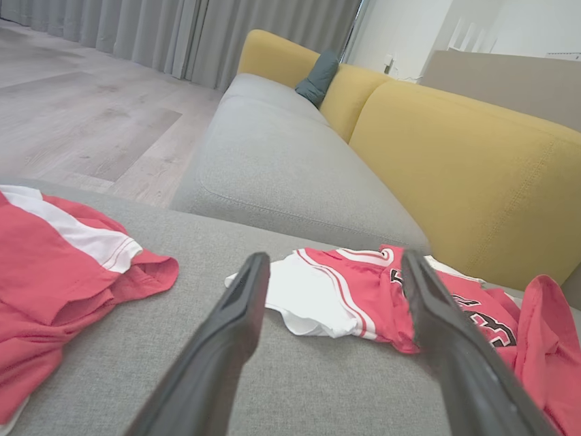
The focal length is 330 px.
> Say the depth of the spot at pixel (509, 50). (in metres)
1.508
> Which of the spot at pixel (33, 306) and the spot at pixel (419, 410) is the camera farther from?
spot at pixel (419, 410)
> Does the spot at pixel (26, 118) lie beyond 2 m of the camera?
no
